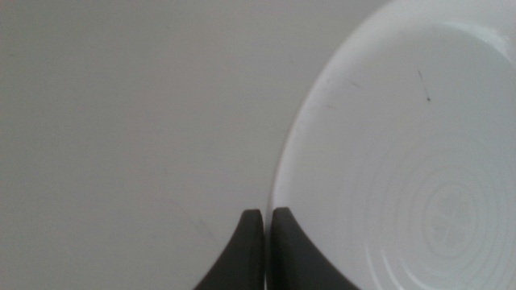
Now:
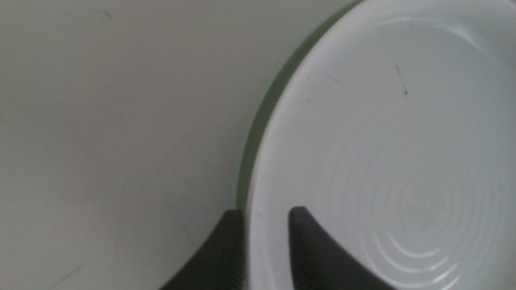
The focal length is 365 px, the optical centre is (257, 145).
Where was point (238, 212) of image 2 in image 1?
on the gripper
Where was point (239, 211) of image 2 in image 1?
on the gripper
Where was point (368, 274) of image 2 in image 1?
on the gripper
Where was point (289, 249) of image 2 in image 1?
on the gripper
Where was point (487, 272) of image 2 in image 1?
out of view
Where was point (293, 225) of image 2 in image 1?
on the gripper
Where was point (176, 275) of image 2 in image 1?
on the gripper
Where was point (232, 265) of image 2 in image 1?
on the gripper
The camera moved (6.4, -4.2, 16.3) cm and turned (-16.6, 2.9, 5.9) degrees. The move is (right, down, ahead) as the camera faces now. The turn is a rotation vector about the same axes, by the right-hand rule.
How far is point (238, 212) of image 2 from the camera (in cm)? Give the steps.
Same point in image 1: it moves with the camera, so can't triangulate
Depth by eye ~ 11.2 cm
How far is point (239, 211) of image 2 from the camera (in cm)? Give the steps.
Same point in image 1: it moves with the camera, so can't triangulate
Depth by eye ~ 11.4 cm
